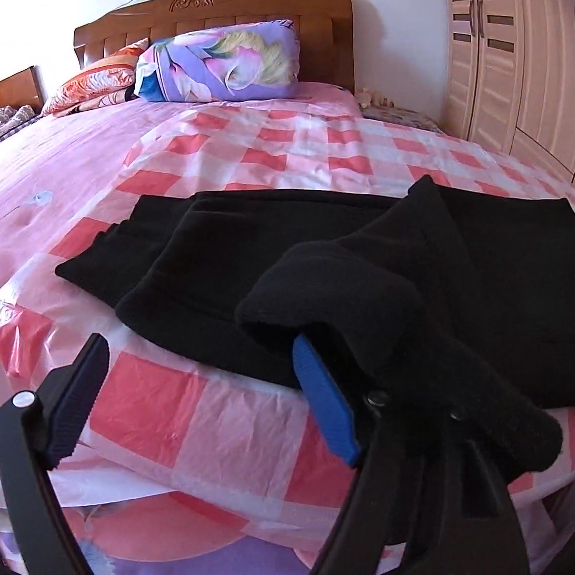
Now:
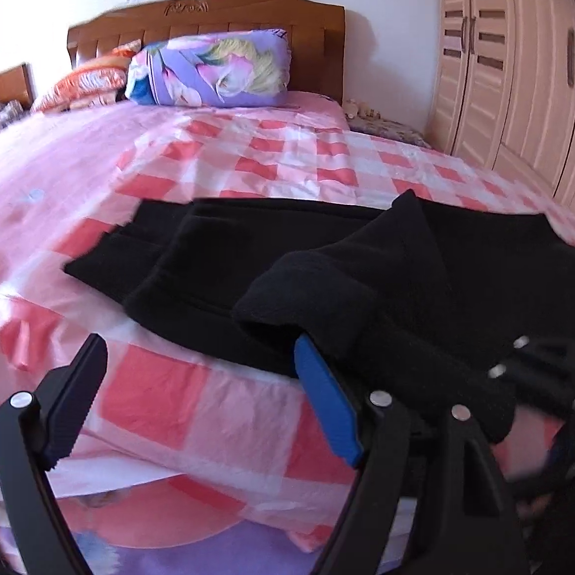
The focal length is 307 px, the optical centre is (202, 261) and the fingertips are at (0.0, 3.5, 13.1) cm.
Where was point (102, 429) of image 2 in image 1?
[93, 441]
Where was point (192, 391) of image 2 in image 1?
[186, 403]
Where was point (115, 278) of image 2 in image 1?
[109, 280]
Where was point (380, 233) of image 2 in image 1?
[397, 223]
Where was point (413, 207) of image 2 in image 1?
[432, 193]
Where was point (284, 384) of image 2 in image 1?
[288, 397]
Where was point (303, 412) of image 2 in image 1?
[307, 427]
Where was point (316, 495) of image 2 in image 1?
[320, 520]
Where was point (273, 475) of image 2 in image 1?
[273, 498]
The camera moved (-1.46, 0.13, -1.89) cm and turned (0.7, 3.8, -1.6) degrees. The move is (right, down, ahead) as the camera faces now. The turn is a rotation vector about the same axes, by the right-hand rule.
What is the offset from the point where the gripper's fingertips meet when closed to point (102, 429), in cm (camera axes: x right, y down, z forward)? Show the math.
Match in image 1: (93, 441)
Lens distortion: too large to triangulate
Estimated depth ~ 15.6 cm
Right of the camera ~ -6.0 cm
Down from the camera ~ 10.0 cm
From the fingertips = (right, down, depth) - fingertips = (-6.0, 10.0, 15.6) - (0.0, 3.5, 13.1) = (-6.0, 6.5, 2.5) cm
Is that point where the fingertips would close? no
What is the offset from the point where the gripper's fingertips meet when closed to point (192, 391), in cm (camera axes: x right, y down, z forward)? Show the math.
Match in image 1: (186, 403)
Lens distortion: small
Without the rotation = (186, 403) rotated by (-0.7, -3.8, 1.6) degrees = (161, 408)
Shift in x = 161 - 192 = -31 px
Pixels from centre = 161 - 202 = -41 px
Depth = (focal length * move right - pixels from centre * move ahead) / shift = (307 * (-1.46) - (-41) * (-1.89)) / (-31) = (-448.22 - 77.49) / (-31) = -525.71 / (-31) = 17.0 cm
Right of the camera ~ -0.6 cm
Down from the camera ~ 7.7 cm
From the fingertips = (right, down, depth) - fingertips = (-0.6, 7.7, 17.0) - (0.0, 3.5, 13.1) = (-0.6, 4.2, 3.9) cm
Is that point where the fingertips would close? no
